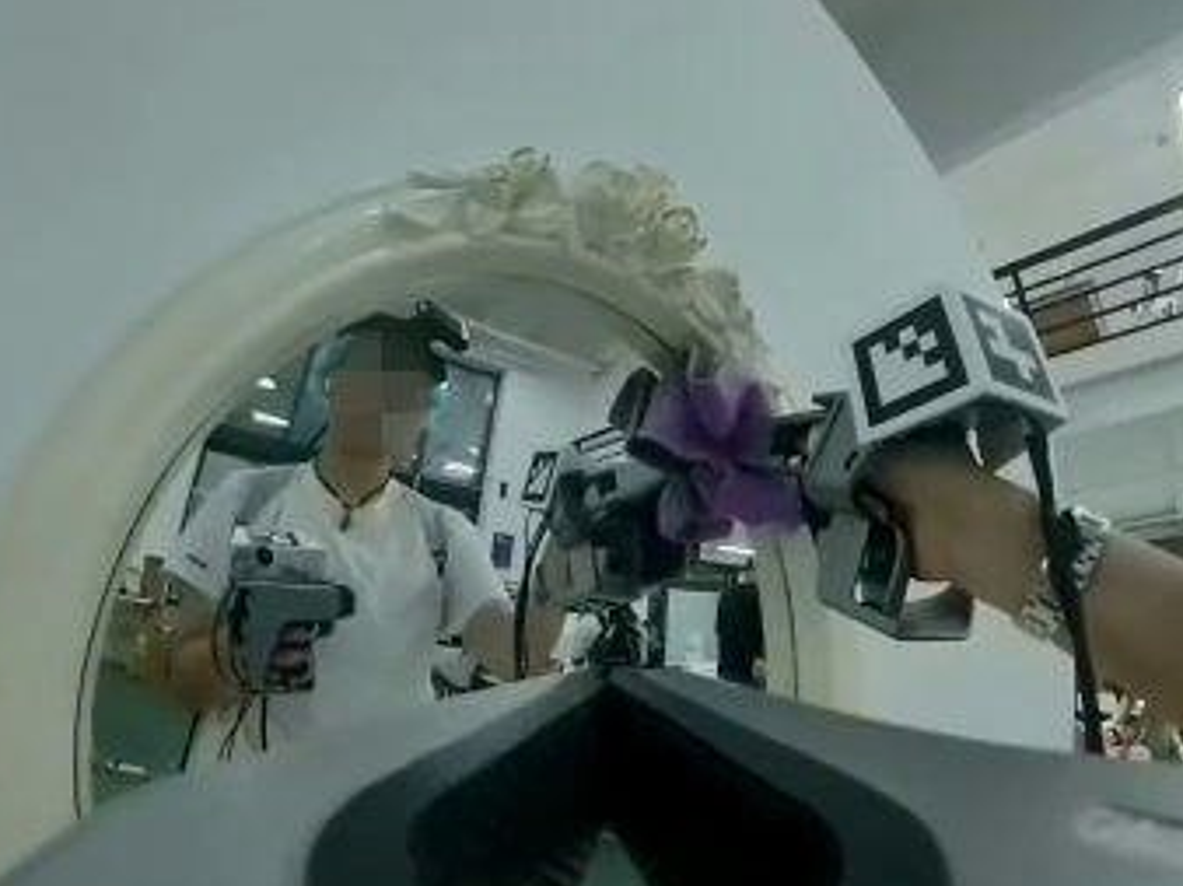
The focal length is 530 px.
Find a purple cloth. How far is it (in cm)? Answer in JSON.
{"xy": [708, 425], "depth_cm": 35.2}
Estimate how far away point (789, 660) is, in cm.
39.2
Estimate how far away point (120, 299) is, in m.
0.18
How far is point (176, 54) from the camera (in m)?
0.21
